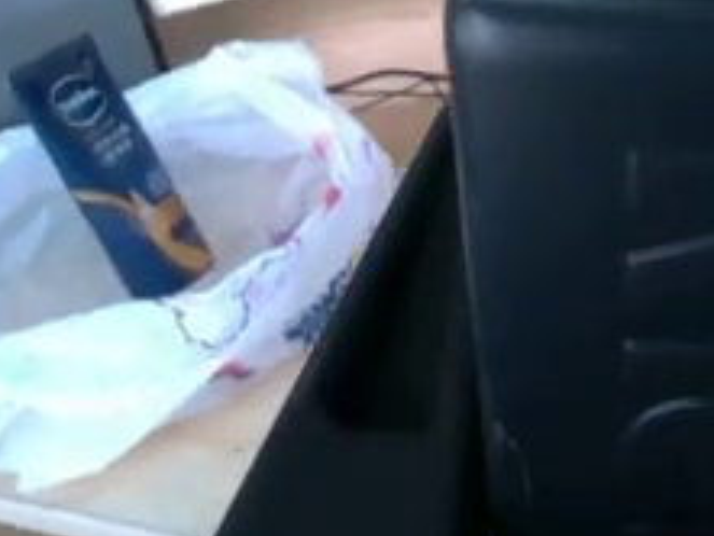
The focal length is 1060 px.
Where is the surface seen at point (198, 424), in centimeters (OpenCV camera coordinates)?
(-7.8, 8.0, 60.7)

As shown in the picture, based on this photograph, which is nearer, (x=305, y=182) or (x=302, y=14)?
(x=305, y=182)

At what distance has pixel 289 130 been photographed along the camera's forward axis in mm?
760

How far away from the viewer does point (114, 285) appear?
0.79 meters

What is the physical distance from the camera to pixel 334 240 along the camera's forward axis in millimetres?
635

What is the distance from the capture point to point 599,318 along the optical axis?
0.07m

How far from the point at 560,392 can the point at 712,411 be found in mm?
10

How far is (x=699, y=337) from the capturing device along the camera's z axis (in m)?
0.07

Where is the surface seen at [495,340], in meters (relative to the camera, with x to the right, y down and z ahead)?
(0.009, 0.005, 0.070)

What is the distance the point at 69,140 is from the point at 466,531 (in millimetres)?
645

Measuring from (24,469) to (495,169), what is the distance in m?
0.58

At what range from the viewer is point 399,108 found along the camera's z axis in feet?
3.08

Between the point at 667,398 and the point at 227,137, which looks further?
the point at 227,137

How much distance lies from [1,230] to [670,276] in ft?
2.45

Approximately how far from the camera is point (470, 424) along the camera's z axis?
0.276 ft

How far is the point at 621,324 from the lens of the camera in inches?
2.60

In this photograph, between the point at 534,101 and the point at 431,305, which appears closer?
the point at 534,101

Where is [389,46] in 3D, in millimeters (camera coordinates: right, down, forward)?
(28, -190, 942)

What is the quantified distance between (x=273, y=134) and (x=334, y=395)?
2.264ft

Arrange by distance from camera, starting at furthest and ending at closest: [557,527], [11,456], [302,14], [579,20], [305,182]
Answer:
[302,14]
[305,182]
[11,456]
[557,527]
[579,20]

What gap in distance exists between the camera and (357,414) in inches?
3.40

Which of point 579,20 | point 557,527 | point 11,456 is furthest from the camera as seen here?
point 11,456
